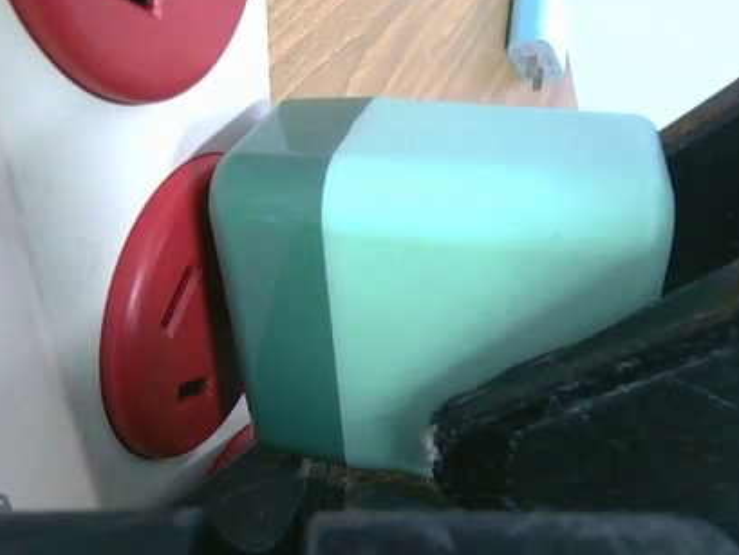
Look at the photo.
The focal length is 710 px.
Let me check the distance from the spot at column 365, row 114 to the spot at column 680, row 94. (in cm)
56.2
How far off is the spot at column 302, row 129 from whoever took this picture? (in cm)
7.8
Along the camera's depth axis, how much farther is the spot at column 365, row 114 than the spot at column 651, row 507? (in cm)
2.0
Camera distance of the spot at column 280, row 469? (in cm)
9.1
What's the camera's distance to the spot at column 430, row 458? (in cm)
7.4
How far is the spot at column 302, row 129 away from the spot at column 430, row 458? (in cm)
3.8
